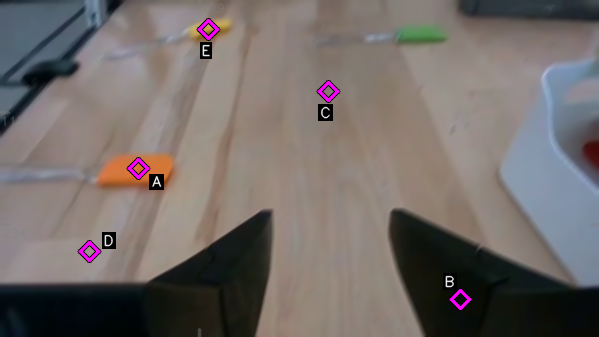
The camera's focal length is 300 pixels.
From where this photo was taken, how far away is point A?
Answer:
Roughly 10 in.
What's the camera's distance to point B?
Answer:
Roughly 3 in.
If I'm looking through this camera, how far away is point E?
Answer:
Roughly 16 in.
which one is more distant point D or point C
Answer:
Point C.
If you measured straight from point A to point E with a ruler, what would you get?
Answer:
Roughly 10 in.
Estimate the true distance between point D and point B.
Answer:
Roughly 9 in.
